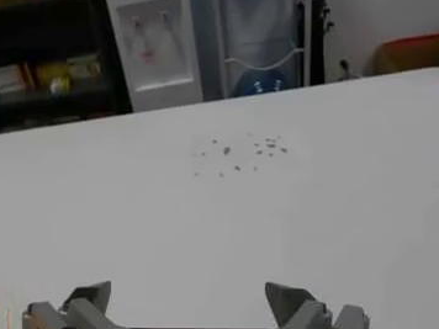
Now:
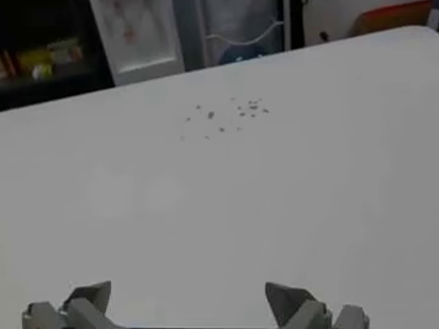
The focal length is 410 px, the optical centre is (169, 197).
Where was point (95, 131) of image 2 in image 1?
[107, 159]
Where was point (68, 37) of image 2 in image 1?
[87, 53]
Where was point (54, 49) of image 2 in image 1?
[73, 64]
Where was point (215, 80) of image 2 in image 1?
[232, 113]
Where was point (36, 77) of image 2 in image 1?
[53, 90]
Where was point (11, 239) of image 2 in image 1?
[13, 272]
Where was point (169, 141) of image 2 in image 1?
[182, 175]
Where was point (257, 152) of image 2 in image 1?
[273, 194]
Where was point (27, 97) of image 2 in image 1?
[44, 110]
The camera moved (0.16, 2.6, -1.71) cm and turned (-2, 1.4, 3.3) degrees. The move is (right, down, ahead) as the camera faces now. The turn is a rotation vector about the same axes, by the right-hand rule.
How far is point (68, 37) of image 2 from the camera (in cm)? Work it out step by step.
Match in image 1: (87, 53)
Lens distortion: small
Without the rotation = (87, 53) rotated by (2, -1.4, -3.3) degrees = (67, 41)
Disparity in y = 41 - 37 = 4 px, too small to triangulate
Depth by eye ≈ 187.3 cm
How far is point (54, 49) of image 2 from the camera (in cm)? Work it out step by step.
Match in image 1: (73, 64)
Lens distortion: small
Without the rotation = (73, 64) rotated by (2, -1.4, -3.3) degrees = (53, 53)
Disparity in y = 53 - 49 = 4 px, too small to triangulate
Depth by eye ≈ 183.4 cm
